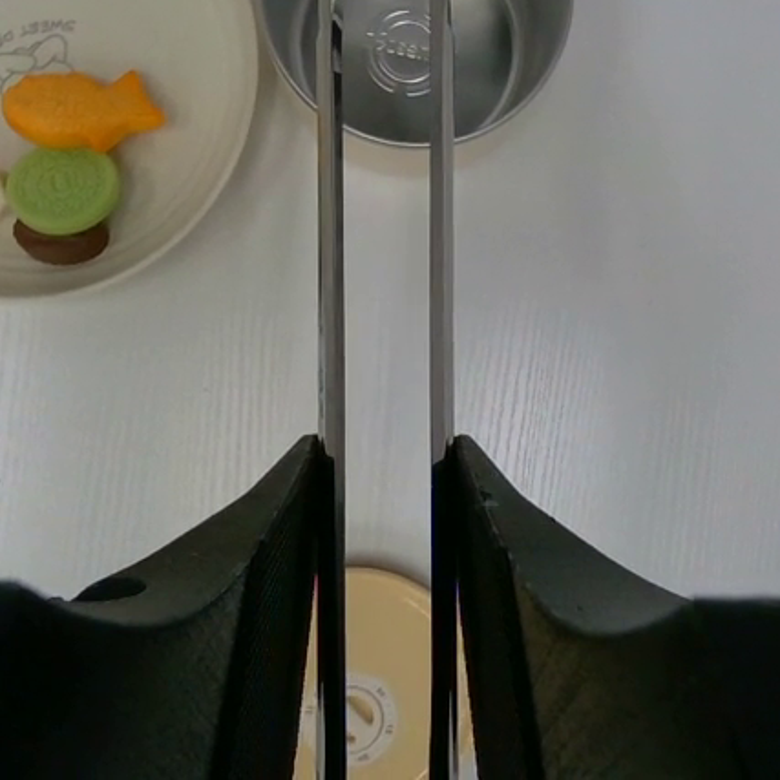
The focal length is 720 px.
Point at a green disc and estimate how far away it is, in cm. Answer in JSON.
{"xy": [64, 190], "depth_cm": 29.2}
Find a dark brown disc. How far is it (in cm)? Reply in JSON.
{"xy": [61, 243], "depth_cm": 29.6}
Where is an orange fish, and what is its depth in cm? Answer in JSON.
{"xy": [83, 108], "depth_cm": 28.9}
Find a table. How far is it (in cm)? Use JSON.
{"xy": [731, 360], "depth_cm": 33.5}
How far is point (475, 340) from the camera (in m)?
0.327
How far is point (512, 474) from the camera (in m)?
0.331
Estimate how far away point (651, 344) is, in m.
0.332
